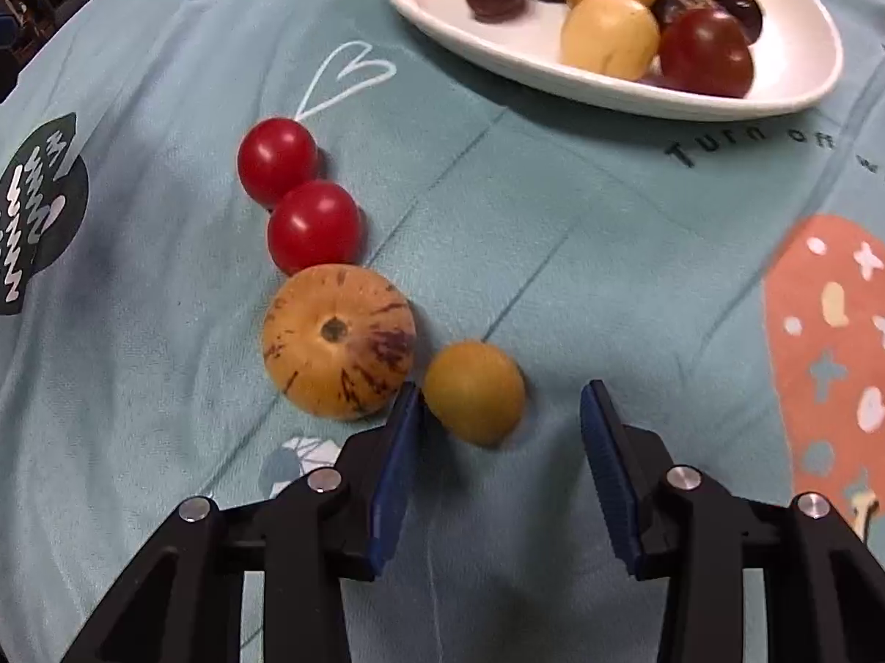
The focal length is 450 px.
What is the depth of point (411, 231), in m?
0.14
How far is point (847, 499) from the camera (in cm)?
11.1
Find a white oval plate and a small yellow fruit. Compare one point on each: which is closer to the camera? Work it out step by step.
White oval plate: pixel (797, 50), depth ≈ 17.9 cm
Small yellow fruit: pixel (475, 391), depth ≈ 10.8 cm
Depths: 10.8 < 17.9
Closer to the camera: small yellow fruit
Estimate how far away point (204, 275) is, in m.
0.14
